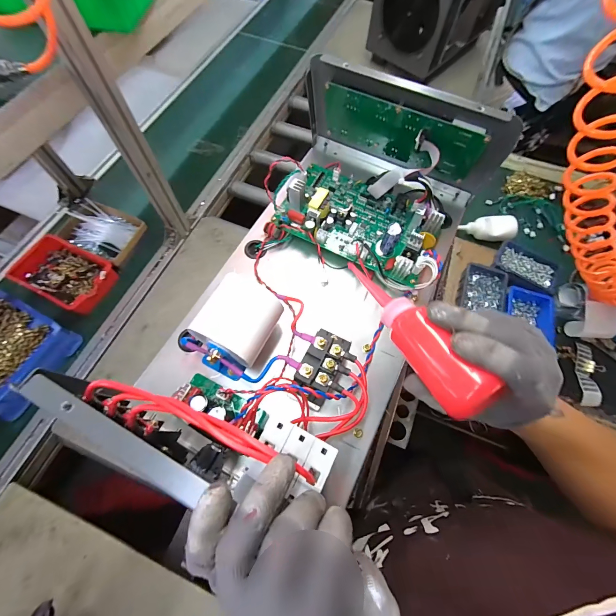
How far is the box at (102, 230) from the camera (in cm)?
77.4
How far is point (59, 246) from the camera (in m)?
0.68
